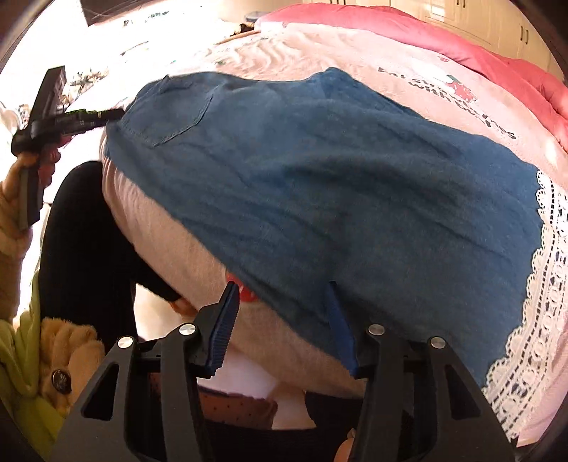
What is the depth value of the spot at pixel x=246, y=73, in centimetres?
31.5 centimeters
Estimate the camera's range to the spot at pixel x=100, y=230. [centimetres]
24.4 centimeters
Range to the spot at pixel x=178, y=207, in centimetres?
14.6 centimeters
Is the spot at pixel x=360, y=329 or is the spot at pixel x=233, y=234 the farther one from the camera?
The spot at pixel x=233, y=234
How long would a straight line from the spot at pixel x=246, y=73 to the spot at pixel x=360, y=329 be, in centimetres?
42.0 centimeters
camera to the spot at pixel x=190, y=216 longer than camera to the spot at pixel x=143, y=365? Reply YES or NO.
YES
Calculate the distance from the spot at pixel x=233, y=234 to the spot at pixel x=190, y=216. [centimetres]
3.8 centimeters
